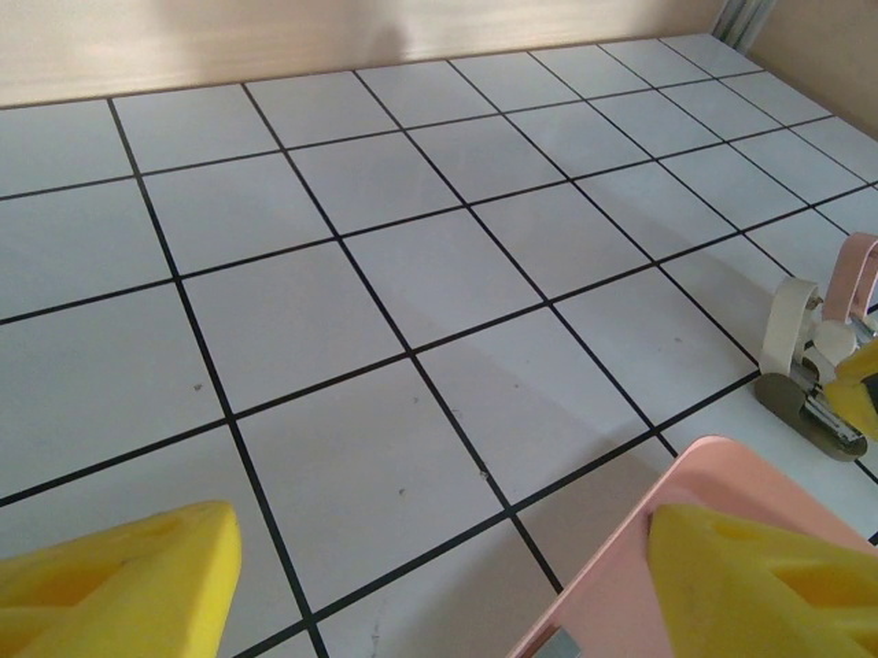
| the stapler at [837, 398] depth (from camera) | 28.3 centimetres |
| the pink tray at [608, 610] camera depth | 23.3 centimetres |
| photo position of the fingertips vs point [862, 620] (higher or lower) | Higher |
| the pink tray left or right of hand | Right |
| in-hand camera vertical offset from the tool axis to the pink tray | Down by 13.9 centimetres |
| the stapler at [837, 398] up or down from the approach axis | Down |
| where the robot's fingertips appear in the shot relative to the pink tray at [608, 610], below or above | Above |
